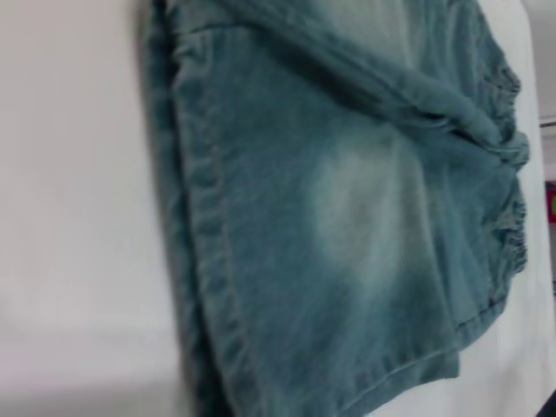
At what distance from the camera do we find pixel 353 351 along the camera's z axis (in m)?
0.261

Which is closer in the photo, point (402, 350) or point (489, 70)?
point (402, 350)

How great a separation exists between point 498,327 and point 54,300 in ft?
1.604

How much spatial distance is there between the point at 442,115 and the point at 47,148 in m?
0.237

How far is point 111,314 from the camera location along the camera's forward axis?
15.7 centimetres

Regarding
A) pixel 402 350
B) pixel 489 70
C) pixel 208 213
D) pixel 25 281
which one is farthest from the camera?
pixel 489 70

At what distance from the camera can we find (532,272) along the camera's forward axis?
698 millimetres

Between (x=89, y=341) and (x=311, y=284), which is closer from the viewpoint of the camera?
(x=89, y=341)

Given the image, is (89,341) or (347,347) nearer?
(89,341)

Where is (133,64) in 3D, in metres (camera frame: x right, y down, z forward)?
(-0.045, -0.047, 0.172)

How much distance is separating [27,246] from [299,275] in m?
0.121

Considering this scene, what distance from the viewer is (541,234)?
77.8 centimetres

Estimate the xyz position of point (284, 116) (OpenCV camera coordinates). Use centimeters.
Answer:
(0.5, -4.2, 23.4)

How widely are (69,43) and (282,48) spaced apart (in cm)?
9.6

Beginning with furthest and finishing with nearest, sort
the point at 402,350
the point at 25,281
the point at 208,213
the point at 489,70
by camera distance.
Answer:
1. the point at 489,70
2. the point at 402,350
3. the point at 208,213
4. the point at 25,281

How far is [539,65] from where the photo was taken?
1.042 m

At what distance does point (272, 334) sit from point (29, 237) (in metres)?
0.105

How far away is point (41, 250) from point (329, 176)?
0.153 metres

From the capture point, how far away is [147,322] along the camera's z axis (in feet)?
0.550

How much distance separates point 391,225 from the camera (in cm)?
31.5

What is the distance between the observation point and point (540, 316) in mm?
717

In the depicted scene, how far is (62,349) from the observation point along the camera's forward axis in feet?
0.472

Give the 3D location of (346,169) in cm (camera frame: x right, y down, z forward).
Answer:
(3.9, -2.1, 27.6)
